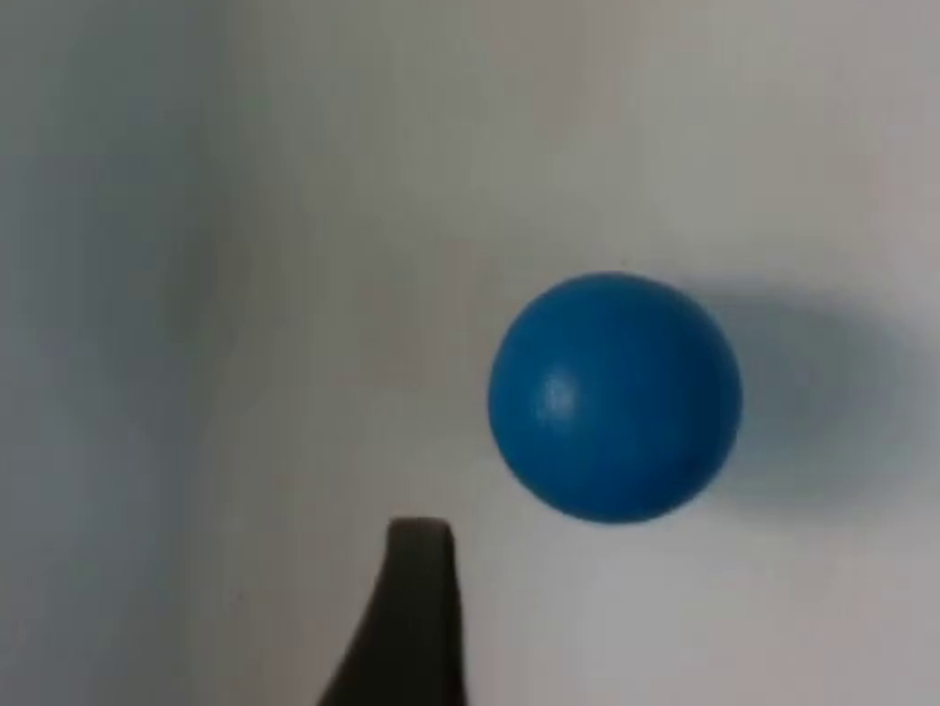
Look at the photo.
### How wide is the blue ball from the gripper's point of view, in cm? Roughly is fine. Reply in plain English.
Maybe 4 centimetres.

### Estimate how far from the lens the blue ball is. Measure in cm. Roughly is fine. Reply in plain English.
Somewhere near 18 centimetres.

